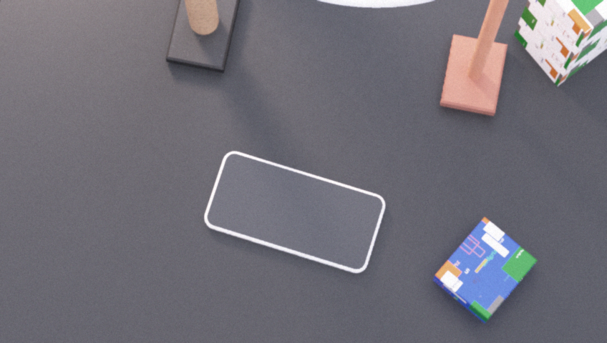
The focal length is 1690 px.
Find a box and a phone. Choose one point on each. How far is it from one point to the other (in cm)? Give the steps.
Box: at (484, 270), depth: about 153.7 cm
Phone: at (295, 211), depth: about 157.1 cm
Difference across the image: about 18.0 cm
Depth difference = 157.1 - 153.7 = 3.4 cm
Total distance = sqrt(difference across the image^2 + depth difference^2) = sqrt(18.0^2 + 3.4^2) = 18.3 cm
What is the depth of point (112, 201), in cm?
158.2
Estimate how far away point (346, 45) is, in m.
1.615
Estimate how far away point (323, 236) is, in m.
1.566
